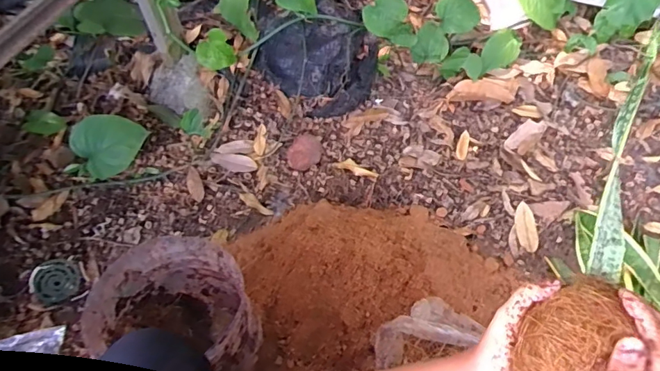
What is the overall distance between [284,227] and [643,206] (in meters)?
0.790

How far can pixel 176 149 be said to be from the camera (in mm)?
1156

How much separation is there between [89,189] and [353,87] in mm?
666

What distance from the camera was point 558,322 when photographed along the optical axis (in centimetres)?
35.5

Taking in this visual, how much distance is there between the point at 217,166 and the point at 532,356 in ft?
3.019

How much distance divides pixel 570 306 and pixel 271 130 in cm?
94.3

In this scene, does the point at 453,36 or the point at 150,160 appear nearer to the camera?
the point at 150,160

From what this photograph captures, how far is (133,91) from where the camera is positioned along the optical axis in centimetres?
124.8

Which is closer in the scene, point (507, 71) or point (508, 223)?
point (508, 223)

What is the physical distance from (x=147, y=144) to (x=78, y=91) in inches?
12.63

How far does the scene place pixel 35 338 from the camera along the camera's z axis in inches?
31.55

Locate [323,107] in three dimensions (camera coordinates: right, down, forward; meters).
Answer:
(-0.017, -0.199, 1.202)

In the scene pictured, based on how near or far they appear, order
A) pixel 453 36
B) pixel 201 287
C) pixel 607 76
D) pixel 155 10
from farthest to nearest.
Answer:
pixel 453 36 > pixel 607 76 > pixel 155 10 > pixel 201 287

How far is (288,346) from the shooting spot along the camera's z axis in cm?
89.4

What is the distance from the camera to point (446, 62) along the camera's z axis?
48.19 inches

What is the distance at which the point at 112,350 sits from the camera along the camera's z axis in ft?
1.562

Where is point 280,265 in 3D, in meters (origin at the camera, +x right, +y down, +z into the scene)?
(-0.097, 0.156, 0.919)

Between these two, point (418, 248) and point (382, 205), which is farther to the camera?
point (382, 205)

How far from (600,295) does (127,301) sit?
2.358 feet

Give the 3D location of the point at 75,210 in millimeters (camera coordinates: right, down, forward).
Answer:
(-565, 56, 1045)

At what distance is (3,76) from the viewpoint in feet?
3.974

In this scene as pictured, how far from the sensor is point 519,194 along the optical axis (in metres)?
1.088

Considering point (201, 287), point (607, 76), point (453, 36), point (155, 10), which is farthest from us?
point (453, 36)
